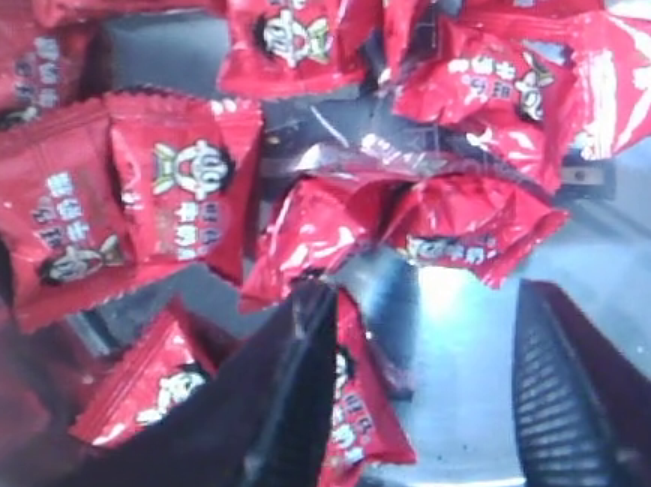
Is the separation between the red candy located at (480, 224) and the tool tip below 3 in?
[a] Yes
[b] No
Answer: [a]
